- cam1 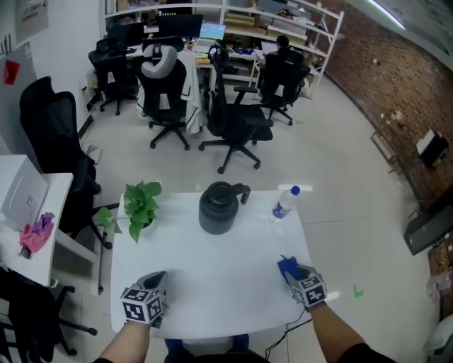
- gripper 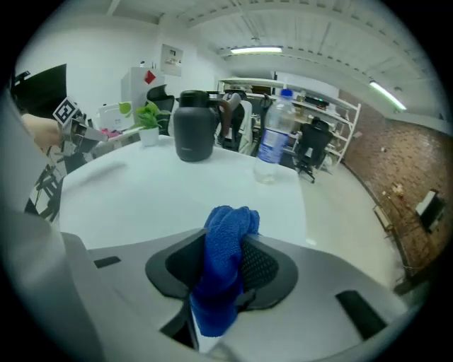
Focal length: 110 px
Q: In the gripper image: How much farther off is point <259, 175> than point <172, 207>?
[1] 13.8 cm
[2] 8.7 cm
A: 2
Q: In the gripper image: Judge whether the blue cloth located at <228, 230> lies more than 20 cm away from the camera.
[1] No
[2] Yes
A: 1
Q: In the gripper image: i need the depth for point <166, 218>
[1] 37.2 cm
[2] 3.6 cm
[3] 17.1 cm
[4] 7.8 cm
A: 3
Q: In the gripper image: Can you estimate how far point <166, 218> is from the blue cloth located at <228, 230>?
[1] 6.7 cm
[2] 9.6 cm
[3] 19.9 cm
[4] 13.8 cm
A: 4
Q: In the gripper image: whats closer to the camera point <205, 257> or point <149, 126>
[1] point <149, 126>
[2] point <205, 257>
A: 2
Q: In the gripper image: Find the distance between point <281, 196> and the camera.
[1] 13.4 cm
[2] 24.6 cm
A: 2
